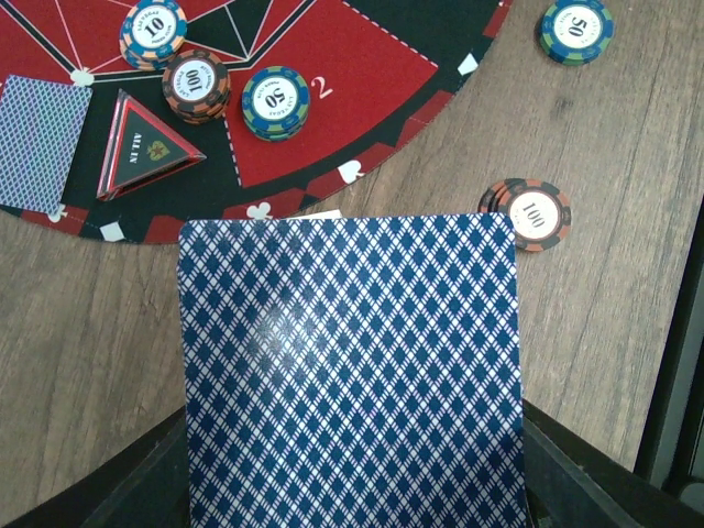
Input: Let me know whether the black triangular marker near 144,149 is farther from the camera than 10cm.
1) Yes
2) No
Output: 1)
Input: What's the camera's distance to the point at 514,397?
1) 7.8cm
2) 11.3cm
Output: 1)
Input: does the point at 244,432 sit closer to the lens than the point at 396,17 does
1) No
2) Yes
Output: 2)
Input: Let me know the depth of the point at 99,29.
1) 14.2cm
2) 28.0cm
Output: 2)
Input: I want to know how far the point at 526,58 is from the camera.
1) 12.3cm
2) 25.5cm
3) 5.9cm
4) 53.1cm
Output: 2)
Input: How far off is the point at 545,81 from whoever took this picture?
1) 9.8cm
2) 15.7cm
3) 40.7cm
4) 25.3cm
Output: 4)
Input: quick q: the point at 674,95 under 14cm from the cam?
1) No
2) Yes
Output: 1)
